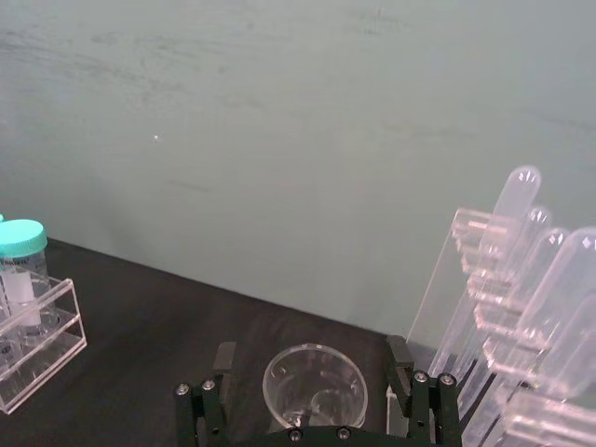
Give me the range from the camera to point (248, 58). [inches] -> 21.9 inches
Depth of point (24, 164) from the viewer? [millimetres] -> 784 millimetres
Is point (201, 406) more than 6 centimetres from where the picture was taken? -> yes
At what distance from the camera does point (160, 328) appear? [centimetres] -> 36.3 centimetres
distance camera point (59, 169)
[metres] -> 0.766 metres
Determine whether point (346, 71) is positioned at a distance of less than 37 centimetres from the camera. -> no
